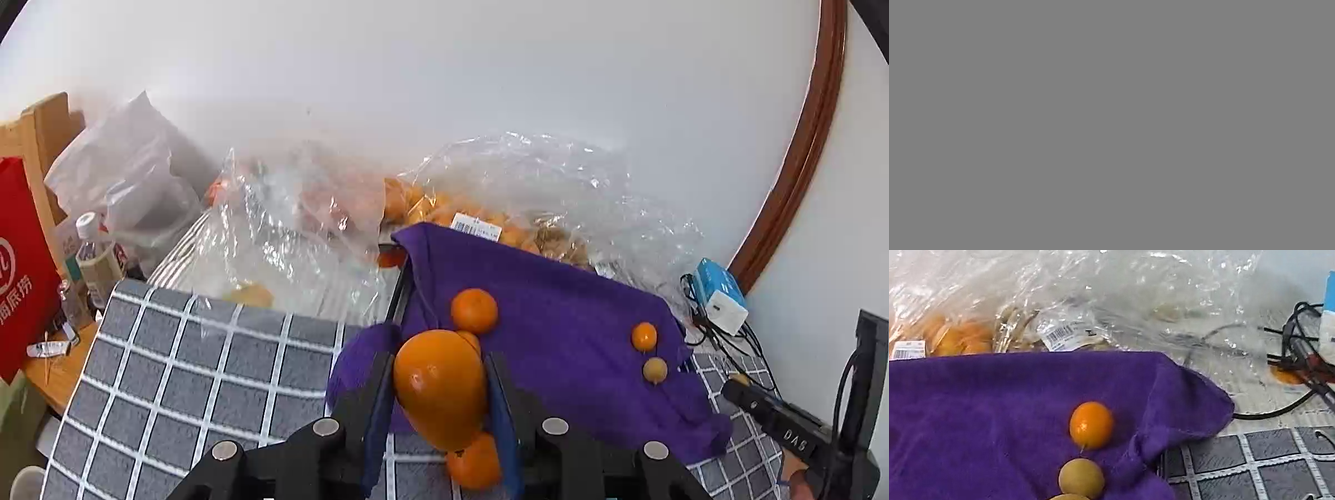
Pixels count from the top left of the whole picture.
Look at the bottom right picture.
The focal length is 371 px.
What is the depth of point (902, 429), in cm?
30.8
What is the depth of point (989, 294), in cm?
37.5
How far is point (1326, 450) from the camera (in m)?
0.218
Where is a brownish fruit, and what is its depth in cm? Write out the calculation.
Pixel: (1081, 477)
Opposite edges: (1058, 472), (1105, 482)
Size in the image = √((1105 − 1058)² + (482 − 472)²) = 48 px
Real size ≈ 2.8 cm
Depth = focal length × real size / size in the image = 371 × 2.8 / 48 = 21.6 cm
